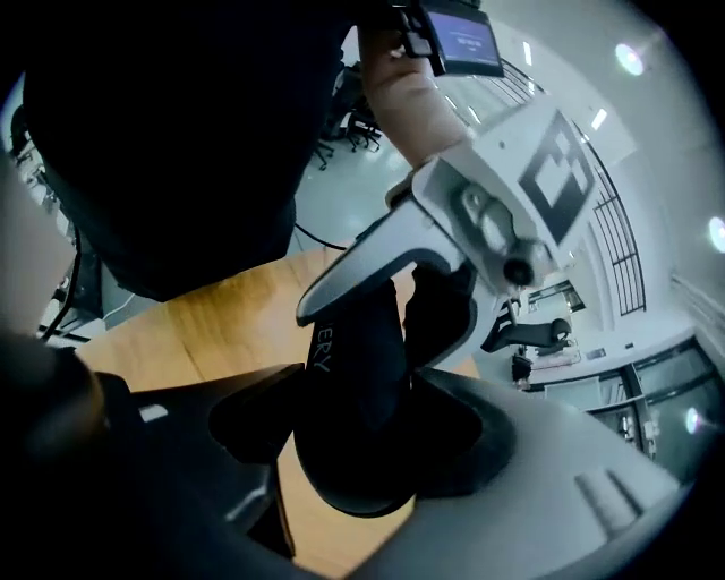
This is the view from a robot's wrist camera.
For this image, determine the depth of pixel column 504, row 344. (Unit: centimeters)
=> 111.3 cm
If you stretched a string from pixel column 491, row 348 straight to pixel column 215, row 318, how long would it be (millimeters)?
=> 1727 mm
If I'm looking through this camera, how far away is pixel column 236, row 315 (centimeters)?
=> 26.6 cm
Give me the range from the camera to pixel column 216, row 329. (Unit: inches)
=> 9.4 in
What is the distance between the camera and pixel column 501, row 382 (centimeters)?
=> 234.1 cm
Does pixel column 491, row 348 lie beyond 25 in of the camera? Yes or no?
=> Yes
